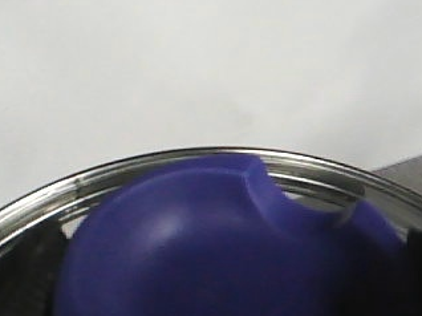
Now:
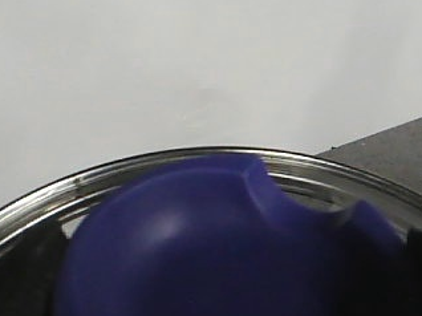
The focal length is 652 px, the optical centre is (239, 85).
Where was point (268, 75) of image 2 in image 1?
[307, 100]
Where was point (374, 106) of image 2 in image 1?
[406, 133]
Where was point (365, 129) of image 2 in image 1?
[396, 155]
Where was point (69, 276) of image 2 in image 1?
on the gripper
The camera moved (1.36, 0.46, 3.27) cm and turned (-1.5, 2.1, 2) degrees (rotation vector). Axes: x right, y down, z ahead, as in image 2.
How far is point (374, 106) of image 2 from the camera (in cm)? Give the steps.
In image 1: (406, 133)
Lens distortion: small
Without the rotation = (406, 133) rotated by (1.5, -2.1, -2) degrees = (382, 110)
Shift in x = 382 - 374 = 8 px, too small to triangulate
Depth by eye: about 61.8 cm
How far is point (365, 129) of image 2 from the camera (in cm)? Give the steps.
In image 1: (396, 155)
Lens distortion: small
Without the rotation = (396, 155) rotated by (1.5, -2.1, -2) degrees = (373, 132)
Shift in x = 373 - 365 = 8 px, too small to triangulate
Depth by eye: about 62.6 cm
